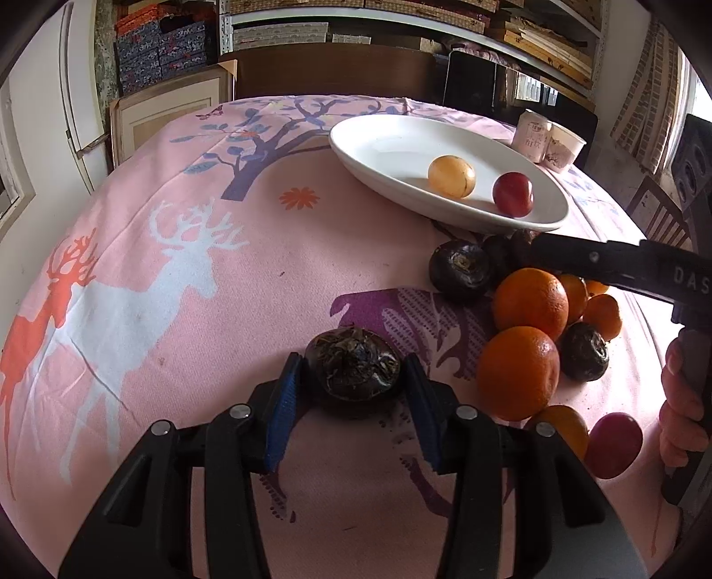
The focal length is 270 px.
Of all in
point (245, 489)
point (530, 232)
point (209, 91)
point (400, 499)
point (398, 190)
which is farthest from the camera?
point (209, 91)

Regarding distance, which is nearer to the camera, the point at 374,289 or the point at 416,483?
the point at 416,483

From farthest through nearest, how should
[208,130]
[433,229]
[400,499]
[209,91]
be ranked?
[209,91]
[208,130]
[433,229]
[400,499]

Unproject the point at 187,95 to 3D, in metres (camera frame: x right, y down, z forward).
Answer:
(-0.679, -0.810, 0.750)

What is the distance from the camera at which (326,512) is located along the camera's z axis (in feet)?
0.28

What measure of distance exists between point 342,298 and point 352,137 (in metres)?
0.20

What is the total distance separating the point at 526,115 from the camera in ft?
1.06

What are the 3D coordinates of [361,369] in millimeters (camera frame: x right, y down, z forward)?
(3, 29, 101)

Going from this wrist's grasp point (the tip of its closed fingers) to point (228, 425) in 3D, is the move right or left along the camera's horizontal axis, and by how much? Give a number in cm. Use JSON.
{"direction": "left", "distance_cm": 3.7}

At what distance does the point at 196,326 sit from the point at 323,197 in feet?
0.47

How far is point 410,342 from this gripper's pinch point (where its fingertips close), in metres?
0.03

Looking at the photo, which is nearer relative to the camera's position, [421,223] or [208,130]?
[421,223]

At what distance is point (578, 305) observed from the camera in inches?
5.22

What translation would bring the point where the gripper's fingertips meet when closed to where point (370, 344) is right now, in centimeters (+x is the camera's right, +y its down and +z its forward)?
(0.8, -1.4, -2.2)

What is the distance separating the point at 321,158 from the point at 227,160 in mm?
110

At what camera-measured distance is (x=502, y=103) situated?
184.3cm

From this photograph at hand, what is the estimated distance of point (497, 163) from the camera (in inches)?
11.62

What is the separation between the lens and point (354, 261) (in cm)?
17.4

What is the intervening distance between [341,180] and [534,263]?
0.580 ft

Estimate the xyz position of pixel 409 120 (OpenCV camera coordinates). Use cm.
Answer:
(7.8, -23.3, 31.2)

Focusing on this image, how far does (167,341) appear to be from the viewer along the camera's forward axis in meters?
0.12

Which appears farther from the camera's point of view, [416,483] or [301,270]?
[301,270]

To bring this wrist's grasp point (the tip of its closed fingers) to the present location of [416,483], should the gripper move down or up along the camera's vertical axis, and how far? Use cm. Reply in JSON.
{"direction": "down", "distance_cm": 4.7}

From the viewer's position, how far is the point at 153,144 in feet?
0.97

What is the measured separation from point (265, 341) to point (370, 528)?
103mm

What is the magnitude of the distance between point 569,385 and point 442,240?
0.14 metres

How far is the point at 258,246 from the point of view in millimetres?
177
